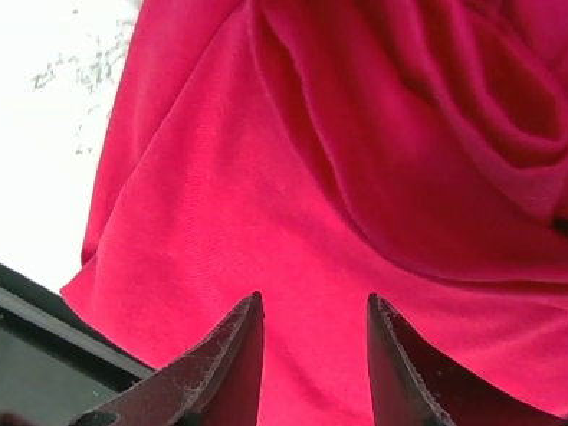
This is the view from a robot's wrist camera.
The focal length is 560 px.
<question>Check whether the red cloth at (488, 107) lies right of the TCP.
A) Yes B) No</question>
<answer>A</answer>
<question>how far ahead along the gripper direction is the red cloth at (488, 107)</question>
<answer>0.4 inches</answer>
